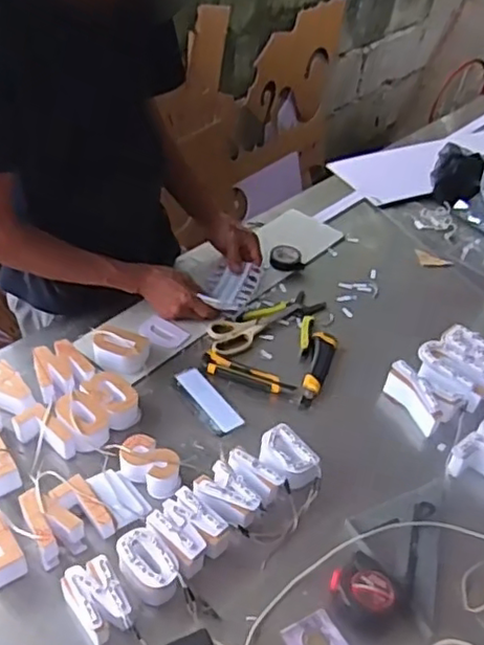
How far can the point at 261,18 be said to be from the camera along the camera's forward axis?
2.344 metres

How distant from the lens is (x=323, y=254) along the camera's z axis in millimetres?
1376

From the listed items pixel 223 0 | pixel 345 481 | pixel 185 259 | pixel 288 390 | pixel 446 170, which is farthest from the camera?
pixel 223 0

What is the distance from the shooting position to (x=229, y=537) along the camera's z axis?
84.9 cm

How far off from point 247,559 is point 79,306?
1.764 ft

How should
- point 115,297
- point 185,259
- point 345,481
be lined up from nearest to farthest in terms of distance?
point 345,481, point 115,297, point 185,259

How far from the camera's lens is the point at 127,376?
1.047 meters

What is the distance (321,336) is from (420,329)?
34.8cm

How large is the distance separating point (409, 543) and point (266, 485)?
0.208m

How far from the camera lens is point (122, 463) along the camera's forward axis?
2.982 feet

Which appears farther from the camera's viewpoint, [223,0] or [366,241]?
[223,0]

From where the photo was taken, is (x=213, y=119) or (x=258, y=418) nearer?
(x=258, y=418)

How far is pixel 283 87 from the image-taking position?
2.585 m

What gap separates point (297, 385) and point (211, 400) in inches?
5.61

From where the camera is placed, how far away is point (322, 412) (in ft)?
3.455

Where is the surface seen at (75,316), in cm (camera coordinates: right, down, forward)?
(-28.8, -0.9, 113.8)

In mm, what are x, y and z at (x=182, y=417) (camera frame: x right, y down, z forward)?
(-94, 151, 1026)

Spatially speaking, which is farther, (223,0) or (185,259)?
(223,0)

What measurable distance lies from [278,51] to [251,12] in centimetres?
23.9

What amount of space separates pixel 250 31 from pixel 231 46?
0.334 ft

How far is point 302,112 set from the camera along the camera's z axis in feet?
8.853

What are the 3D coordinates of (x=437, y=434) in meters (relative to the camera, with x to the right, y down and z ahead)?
(0.305, 0.176, 1.029)

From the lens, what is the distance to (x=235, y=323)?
3.861ft
